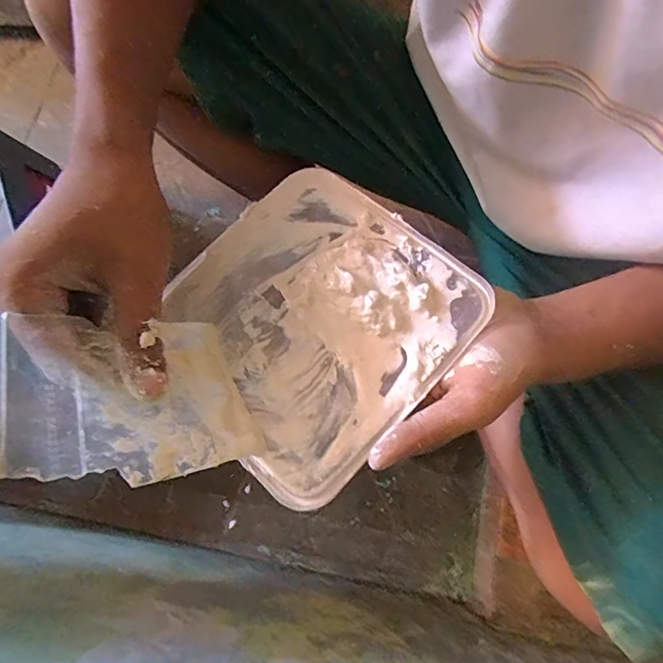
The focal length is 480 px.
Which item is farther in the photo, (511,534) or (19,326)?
(511,534)

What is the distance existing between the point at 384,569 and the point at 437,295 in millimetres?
486

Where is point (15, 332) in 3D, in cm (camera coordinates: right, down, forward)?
(-13.0, 0.0, 20.7)

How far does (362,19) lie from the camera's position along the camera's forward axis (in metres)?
0.394

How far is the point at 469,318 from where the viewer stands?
10.32 inches

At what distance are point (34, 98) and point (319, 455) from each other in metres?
0.956

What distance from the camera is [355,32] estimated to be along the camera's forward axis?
397mm

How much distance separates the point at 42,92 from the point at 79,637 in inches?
35.68

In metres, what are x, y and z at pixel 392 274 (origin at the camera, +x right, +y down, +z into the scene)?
(0.035, -0.032, 0.270)

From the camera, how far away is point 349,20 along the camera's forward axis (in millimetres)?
392

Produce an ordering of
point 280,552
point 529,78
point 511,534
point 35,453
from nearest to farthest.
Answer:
point 35,453
point 529,78
point 511,534
point 280,552

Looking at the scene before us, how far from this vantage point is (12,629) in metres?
0.353

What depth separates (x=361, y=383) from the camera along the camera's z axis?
0.850ft

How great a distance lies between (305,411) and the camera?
10.19 inches

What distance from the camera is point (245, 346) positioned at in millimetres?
280

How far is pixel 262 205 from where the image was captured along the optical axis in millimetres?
313

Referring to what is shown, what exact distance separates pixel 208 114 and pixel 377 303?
25.1 centimetres

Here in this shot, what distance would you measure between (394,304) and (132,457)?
5.91 inches

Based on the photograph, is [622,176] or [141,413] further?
[622,176]

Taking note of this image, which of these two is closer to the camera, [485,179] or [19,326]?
[19,326]

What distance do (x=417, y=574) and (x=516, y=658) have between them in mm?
185

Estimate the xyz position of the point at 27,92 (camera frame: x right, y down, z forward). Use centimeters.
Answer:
(-53.9, -42.5, 88.6)

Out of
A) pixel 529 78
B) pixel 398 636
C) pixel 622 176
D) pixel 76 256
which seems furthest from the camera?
pixel 398 636
